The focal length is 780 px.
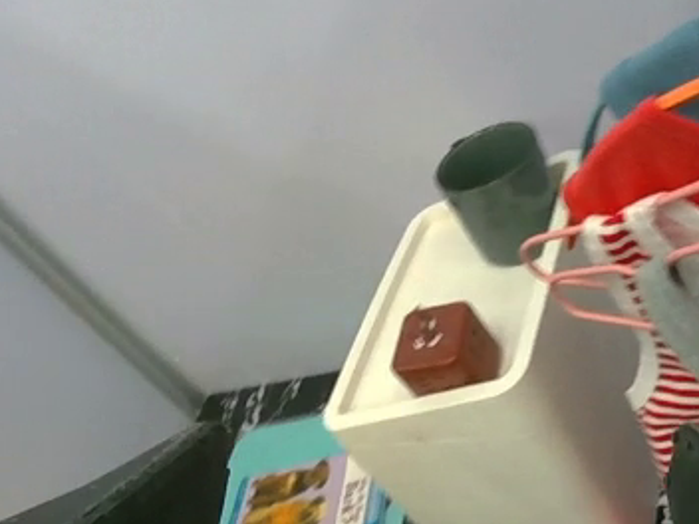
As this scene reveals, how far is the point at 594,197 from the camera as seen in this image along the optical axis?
1.185 ft

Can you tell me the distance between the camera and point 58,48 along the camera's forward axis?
0.85 meters

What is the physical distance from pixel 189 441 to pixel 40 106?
0.85 metres

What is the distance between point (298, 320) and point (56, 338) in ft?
1.05

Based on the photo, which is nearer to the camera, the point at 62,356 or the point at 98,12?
the point at 98,12

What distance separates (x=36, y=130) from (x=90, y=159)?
63mm

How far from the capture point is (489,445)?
54.4 cm

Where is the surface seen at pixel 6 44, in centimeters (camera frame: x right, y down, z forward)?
(-34.5, -21.9, 86.3)

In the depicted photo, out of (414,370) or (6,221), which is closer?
(414,370)

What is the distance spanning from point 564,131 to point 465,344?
310 mm

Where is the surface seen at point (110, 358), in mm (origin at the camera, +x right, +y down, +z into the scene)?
(-334, 138, 1136)

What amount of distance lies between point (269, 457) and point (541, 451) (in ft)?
1.87

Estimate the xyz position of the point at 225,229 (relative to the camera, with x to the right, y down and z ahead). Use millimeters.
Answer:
(-146, -37, 966)

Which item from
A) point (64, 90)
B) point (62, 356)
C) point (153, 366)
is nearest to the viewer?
point (64, 90)

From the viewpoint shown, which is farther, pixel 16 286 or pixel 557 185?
pixel 16 286

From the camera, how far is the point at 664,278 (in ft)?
1.08

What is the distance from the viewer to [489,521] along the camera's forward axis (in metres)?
0.62

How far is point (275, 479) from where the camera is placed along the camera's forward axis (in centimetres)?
99.2

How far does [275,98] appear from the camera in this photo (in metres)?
0.81

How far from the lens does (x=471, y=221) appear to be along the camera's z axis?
633 mm

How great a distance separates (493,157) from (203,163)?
36.8 centimetres

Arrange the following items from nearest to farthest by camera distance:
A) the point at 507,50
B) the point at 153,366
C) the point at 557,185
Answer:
the point at 557,185, the point at 507,50, the point at 153,366

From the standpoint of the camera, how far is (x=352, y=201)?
0.88m
